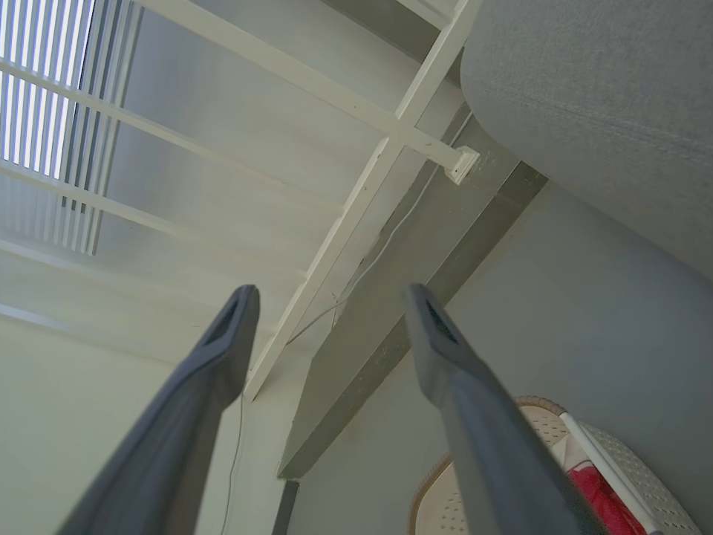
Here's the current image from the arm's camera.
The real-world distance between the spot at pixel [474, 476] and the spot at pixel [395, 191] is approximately 101.5 centimeters.
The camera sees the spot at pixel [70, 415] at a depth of 85.5 centimeters.
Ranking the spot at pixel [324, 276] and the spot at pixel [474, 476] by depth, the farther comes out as the spot at pixel [324, 276].
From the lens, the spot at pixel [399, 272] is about 89.6 centimeters away.
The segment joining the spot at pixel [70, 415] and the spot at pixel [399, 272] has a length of 92.4 centimeters.
